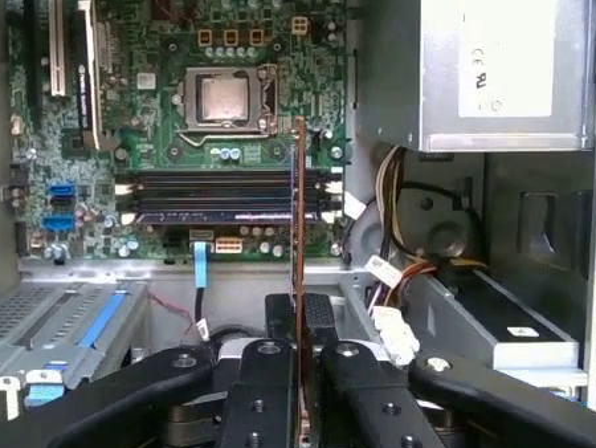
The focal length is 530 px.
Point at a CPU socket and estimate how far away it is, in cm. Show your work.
Location: (231, 100)
Edges: (179, 100), (276, 100)
Size in the image = 276 - 179 = 97 px
True size ≈ 7.0 cm
Distance from the camera = focal length · true size / size in the image = 530 · 7.0 / 97 = 38.2 cm
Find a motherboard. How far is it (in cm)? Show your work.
Location: (166, 66)
Edges: (9, 82), (344, 80)
Size in the image = √((344 - 9)² + (82 - 80)²) = 335 px
True size ≈ 24.4 cm
Distance from the camera = focal length · true size / size in the image = 530 · 24.4 / 335 = 38.6 cm
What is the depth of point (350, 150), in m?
0.394
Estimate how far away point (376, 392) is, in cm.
9.7
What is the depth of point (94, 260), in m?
0.401
